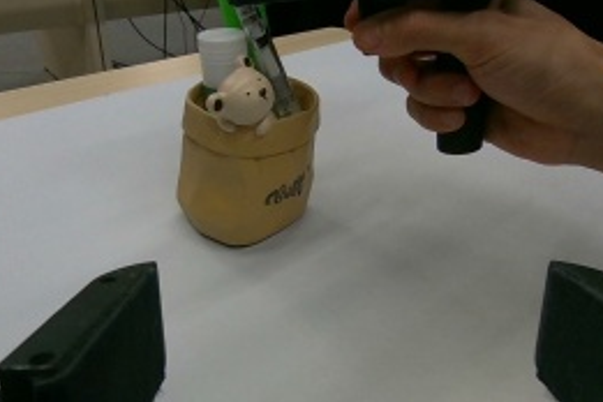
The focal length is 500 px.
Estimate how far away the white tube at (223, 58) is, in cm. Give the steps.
Actual span: about 2.1 cm
Edges: (202, 58), (243, 58)
Span in the image = 243 - 202 = 41 px
Depth = focal length * actual span / span in the image = 500 * 2.1 / 41 = 25.6 cm
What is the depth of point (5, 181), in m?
0.33
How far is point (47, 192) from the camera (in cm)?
32.2
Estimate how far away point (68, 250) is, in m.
0.28
